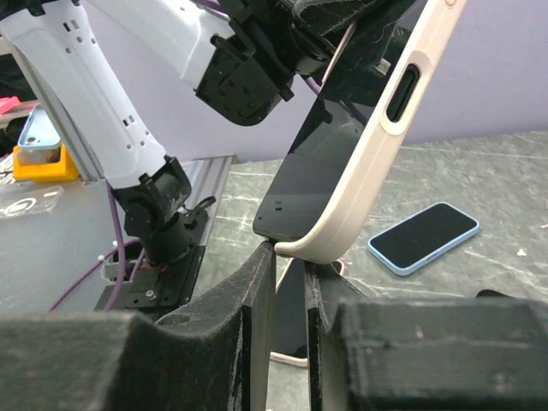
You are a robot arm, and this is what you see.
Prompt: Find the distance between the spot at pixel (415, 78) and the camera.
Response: About 99 millimetres from the camera.

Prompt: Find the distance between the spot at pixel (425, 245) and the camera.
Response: About 477 millimetres from the camera.

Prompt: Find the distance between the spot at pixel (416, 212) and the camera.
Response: About 551 millimetres from the camera.

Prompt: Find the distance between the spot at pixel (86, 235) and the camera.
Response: About 645 millimetres from the camera.

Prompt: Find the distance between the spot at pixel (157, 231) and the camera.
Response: About 494 millimetres from the camera.

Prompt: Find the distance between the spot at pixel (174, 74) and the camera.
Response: About 703 millimetres from the camera.

